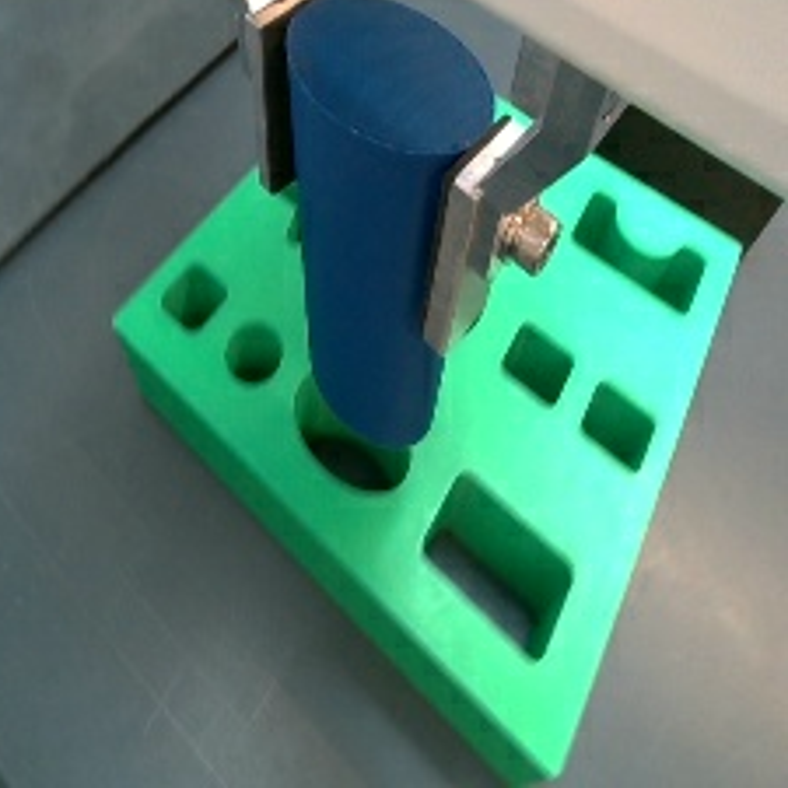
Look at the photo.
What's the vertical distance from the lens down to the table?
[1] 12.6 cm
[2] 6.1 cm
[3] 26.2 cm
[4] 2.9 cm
[3] 26.2 cm
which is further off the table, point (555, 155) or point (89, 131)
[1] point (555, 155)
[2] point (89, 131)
[1] point (555, 155)
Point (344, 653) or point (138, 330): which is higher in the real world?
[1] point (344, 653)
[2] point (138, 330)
[2] point (138, 330)
